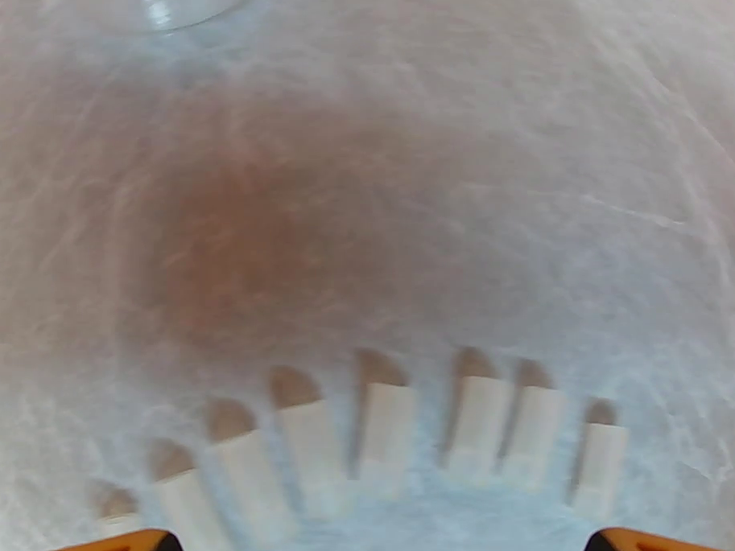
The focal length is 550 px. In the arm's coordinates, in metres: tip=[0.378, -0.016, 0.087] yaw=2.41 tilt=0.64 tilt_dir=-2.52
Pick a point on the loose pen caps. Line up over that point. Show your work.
Loose pen caps: at (381, 435)
Going straight down, the gripper lands at: (304, 468)
Error right in the picture ≈ 0.025 m
Error up in the picture ≈ 0.011 m
Picture right, in the arm's axes = (cos(yaw), sin(yaw)) = (cos(2.41), sin(2.41)) = (-0.744, 0.668)
Picture up, in the arm's axes = (-sin(yaw), cos(yaw)) = (-0.668, -0.744)
Move = error right × picture right + error up × picture up = 0.025 × (-0.744, 0.668) + 0.011 × (-0.668, -0.744) = (-0.026, 0.009) m
New position = tip + move = (0.378, -0.016) + (-0.026, 0.009) = (0.352, -0.007) m
Length of the move = √((-0.026)² + 0.009²) = 0.028 m
Lined up to begin with (within 0.02 m)? 0.028 ≥ 0.02, so no
